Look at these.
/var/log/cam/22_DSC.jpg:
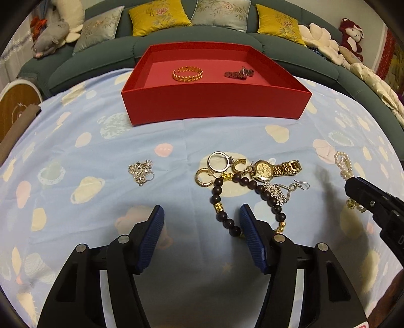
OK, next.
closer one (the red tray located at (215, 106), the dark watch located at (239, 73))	the red tray
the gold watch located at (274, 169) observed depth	14.3 centimetres
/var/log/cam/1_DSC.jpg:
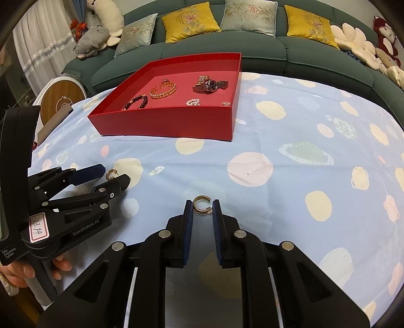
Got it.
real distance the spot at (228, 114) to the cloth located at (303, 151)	9.9 centimetres
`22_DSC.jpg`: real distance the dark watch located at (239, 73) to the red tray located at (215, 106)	13.8 centimetres
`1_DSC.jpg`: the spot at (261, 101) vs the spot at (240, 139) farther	the spot at (261, 101)
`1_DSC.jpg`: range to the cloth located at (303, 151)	15.5 centimetres
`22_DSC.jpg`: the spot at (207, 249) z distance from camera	10.6 centimetres
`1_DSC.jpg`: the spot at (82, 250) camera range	12.0 centimetres
